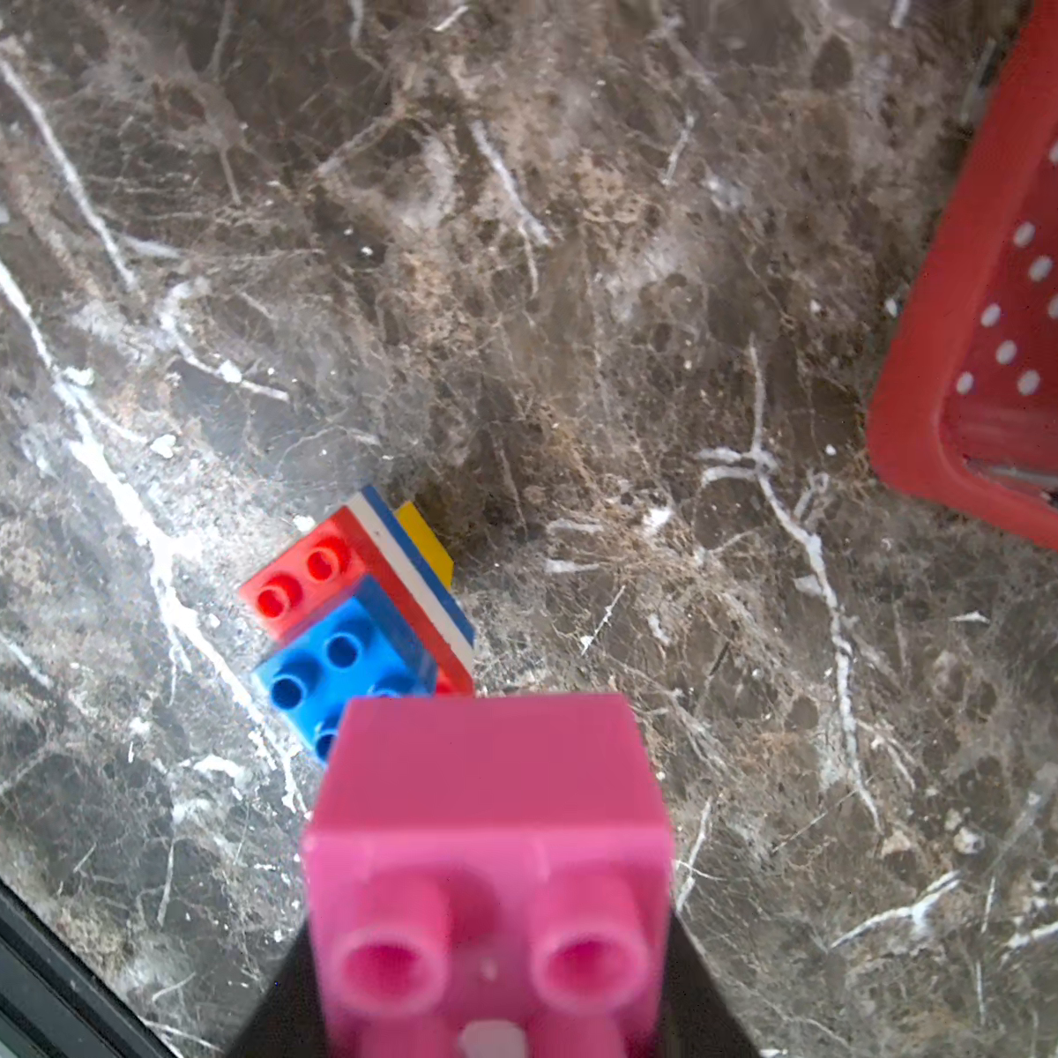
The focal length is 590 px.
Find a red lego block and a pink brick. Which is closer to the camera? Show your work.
Red lego block: pixel (325, 563), depth ~ 15.4 cm
Pink brick: pixel (489, 846), depth ~ 5.4 cm
Depths: 5.4 < 15.4
Closer to the camera: pink brick
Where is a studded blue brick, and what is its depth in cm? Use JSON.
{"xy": [361, 655], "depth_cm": 13.7}
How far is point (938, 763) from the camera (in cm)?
28.1
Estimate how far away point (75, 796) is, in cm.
27.4
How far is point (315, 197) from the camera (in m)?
0.223
